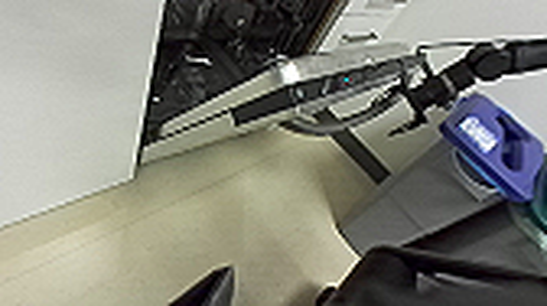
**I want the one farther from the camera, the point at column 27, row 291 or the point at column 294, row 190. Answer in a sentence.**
Checking the point at column 27, row 291 against the point at column 294, row 190, the farther from the camera turns out to be the point at column 294, row 190.

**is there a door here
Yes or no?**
Yes.

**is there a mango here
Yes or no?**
No.

